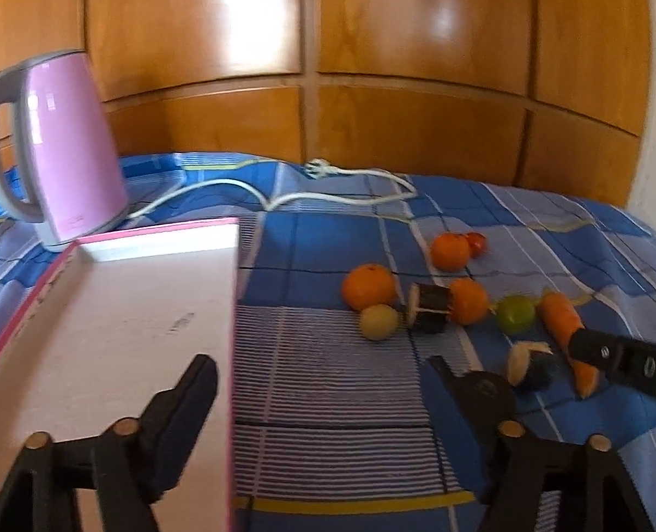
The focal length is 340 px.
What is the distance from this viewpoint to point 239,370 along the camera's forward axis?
0.649ft

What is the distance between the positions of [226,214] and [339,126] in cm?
25.1

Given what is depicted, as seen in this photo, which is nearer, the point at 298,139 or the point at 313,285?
the point at 313,285

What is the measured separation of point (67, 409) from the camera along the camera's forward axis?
15.0 centimetres

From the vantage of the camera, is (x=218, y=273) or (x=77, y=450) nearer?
(x=77, y=450)

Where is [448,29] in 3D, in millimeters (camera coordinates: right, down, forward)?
(192, -370, 404)

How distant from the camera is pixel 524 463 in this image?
5.6 cm

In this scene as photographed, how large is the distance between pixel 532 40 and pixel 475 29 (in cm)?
11.9

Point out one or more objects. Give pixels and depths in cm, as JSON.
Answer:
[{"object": "pink kettle", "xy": [59, 151], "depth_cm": 26.8}, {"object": "pink-edged white tray", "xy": [119, 342], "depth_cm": 20.4}]

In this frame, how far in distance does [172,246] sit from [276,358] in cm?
17.4

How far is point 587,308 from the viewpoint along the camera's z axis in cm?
25.1

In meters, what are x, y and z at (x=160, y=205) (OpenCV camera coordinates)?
(-0.228, -0.083, 0.410)

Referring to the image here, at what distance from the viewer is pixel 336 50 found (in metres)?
0.426

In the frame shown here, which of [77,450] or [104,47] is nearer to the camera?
[77,450]

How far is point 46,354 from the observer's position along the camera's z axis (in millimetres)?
183

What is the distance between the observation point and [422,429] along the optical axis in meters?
0.164

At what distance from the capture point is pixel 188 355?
201 millimetres

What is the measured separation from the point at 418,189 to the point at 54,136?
48.0cm
